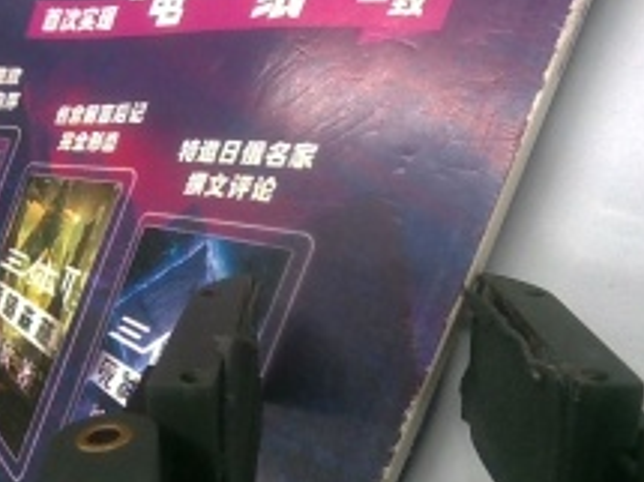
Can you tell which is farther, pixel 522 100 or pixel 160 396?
pixel 522 100

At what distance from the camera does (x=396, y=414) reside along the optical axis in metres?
0.112

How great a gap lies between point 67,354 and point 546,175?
0.111 meters

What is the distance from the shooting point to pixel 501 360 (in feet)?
0.260

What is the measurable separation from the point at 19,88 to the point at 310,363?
118mm

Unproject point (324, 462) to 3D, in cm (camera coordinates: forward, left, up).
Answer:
(11.6, -0.1, -4.0)

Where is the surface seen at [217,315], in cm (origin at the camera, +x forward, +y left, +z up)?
(8.7, 1.4, -1.0)

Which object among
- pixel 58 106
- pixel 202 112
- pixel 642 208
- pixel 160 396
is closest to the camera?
pixel 160 396

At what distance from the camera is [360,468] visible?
0.369 ft

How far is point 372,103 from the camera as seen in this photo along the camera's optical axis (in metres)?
0.109

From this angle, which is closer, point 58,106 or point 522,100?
point 522,100

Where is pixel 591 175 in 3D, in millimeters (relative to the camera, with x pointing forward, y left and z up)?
(108, -44, 11)

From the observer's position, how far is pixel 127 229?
14.8cm

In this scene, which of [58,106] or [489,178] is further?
[58,106]

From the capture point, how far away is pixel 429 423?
111 millimetres

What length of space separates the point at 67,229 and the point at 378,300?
84mm

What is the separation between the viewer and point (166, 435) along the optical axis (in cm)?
7.0

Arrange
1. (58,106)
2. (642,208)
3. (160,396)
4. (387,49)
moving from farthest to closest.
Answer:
1. (58,106)
2. (387,49)
3. (642,208)
4. (160,396)

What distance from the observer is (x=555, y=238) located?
0.108 meters

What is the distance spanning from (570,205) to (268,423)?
0.064m

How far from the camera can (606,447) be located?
2.56 inches

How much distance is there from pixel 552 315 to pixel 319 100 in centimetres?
6.0

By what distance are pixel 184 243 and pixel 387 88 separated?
5.6cm
